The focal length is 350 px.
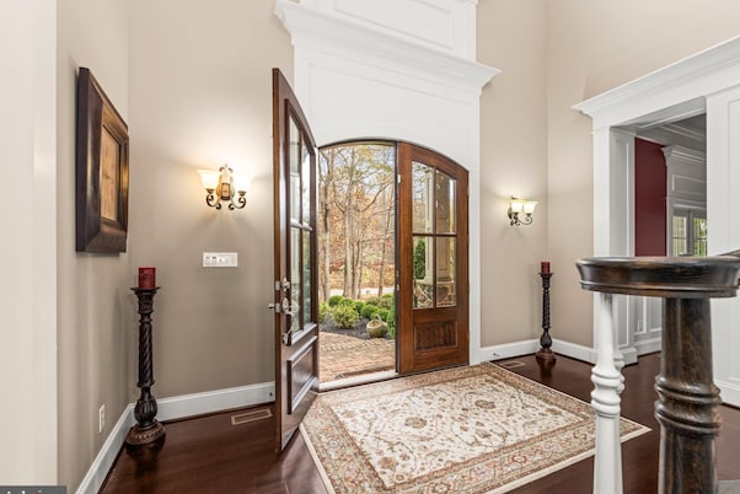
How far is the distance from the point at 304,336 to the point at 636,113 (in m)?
3.86

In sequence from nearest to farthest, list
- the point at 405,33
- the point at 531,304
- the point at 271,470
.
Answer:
the point at 271,470, the point at 405,33, the point at 531,304

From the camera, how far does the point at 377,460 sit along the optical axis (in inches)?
80.4

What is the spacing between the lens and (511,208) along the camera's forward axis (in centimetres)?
401

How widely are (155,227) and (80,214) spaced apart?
0.98 meters

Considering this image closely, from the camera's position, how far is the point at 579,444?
2168 millimetres

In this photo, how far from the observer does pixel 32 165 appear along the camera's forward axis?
1.25m

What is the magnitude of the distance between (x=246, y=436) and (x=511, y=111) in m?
4.26

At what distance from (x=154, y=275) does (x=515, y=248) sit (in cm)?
366

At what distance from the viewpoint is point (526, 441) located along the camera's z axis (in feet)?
7.24

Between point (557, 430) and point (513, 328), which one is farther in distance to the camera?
point (513, 328)

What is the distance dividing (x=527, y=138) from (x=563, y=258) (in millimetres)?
1533

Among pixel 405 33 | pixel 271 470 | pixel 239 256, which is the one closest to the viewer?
pixel 271 470

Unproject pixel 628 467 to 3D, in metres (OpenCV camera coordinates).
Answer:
(1.50, 1.28, 1.95)

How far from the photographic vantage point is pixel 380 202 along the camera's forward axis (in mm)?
7085

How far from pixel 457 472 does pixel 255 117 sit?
9.54 feet

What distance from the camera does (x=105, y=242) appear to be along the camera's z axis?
1886 mm

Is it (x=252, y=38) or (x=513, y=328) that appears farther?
(x=513, y=328)

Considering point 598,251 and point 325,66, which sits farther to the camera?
point 598,251

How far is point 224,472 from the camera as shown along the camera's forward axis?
1.97 metres

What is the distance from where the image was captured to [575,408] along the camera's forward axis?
264 cm

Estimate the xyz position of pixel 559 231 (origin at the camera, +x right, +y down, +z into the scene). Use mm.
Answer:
(2329, -185, 4195)

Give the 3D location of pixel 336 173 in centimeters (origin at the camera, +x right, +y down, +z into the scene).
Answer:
(-66, -143, 680)
